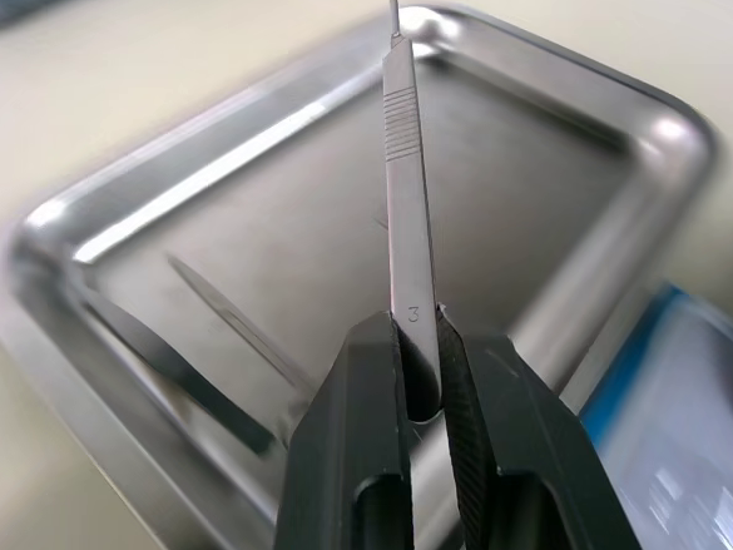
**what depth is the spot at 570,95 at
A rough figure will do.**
It's about 290 millimetres away.

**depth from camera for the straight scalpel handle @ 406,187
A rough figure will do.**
Roughly 116 millimetres from the viewpoint.

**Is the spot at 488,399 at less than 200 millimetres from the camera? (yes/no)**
yes

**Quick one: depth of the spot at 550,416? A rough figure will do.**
Close to 66 millimetres.

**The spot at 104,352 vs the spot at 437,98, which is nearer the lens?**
I'd say the spot at 104,352.

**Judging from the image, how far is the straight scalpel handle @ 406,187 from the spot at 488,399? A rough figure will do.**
Somewhere around 62 millimetres.

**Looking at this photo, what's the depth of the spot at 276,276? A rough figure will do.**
218 millimetres from the camera.

